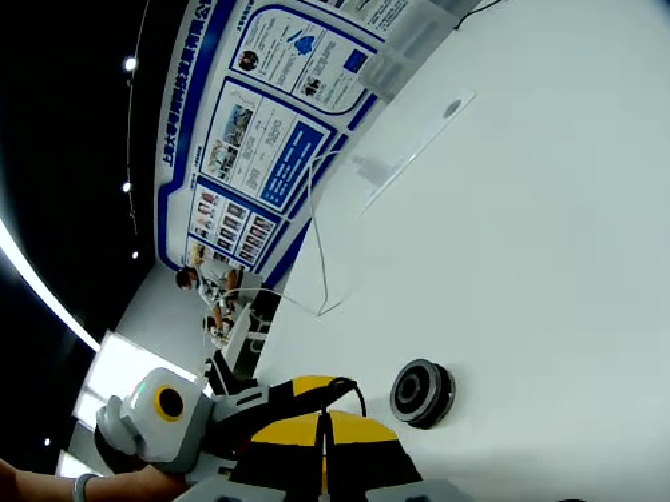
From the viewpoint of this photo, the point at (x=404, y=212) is 35.5cm away.
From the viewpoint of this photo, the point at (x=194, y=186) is 284.0cm away.
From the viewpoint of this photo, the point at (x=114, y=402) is 14.4cm away.
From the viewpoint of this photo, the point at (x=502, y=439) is 9.8cm away.
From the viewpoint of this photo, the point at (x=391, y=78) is 83.2cm away.
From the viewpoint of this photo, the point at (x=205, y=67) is 182.1cm away.
